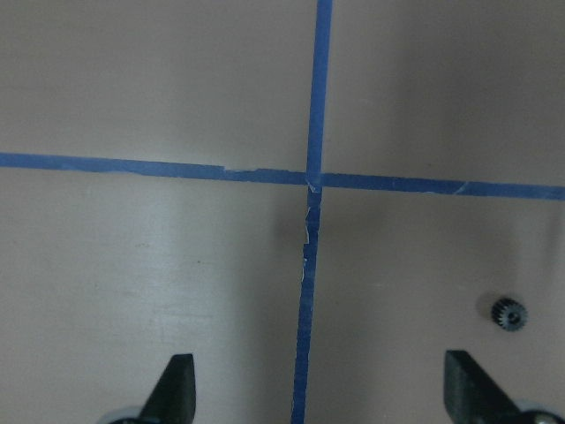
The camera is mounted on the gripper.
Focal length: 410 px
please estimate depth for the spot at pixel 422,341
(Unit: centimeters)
25.0 cm

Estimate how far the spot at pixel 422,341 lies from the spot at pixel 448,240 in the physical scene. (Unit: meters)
0.065 m

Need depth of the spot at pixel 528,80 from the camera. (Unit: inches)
8.7 in

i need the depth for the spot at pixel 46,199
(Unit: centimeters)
23.3 cm

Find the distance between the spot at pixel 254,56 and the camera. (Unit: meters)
0.218 m

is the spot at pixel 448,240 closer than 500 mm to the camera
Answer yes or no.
Yes

